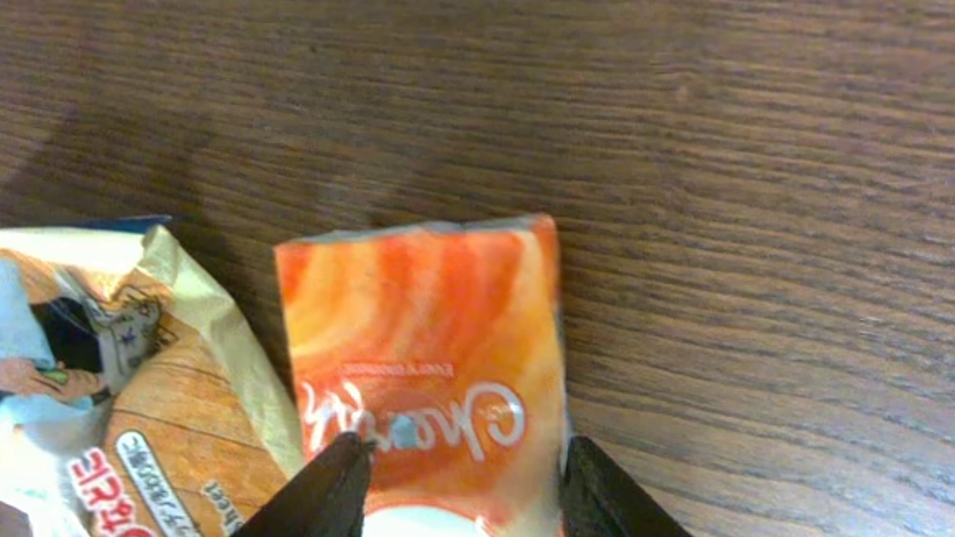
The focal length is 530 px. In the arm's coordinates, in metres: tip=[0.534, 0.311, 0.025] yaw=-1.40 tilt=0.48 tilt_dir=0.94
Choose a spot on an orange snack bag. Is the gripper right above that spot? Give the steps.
Orange snack bag: pixel (420, 302)
Going straight down, the gripper lands at: (460, 461)
Gap right in the image ≈ -0.006 m
Gap up in the image ≈ 0.028 m
Image right, in the arm's axes = (cos(yaw), sin(yaw)) = (cos(-1.40), sin(-1.40)) = (0.170, -0.985)
Image up, in the arm's axes = (-sin(yaw), cos(yaw)) = (0.985, 0.170)
Move = gap right * image right + gap up * image up = -0.006 * (0.170, -0.985) + 0.028 * (0.985, 0.170) = (0.027, 0.011) m
New position = tip + move = (0.534, 0.311) + (0.027, 0.011) = (0.561, 0.322) m
Length of the move = sqrt(0.027^2 + 0.011^2) = 0.029 m
Lined up (within 0.02 m)? 0.029 >= 0.02, so no
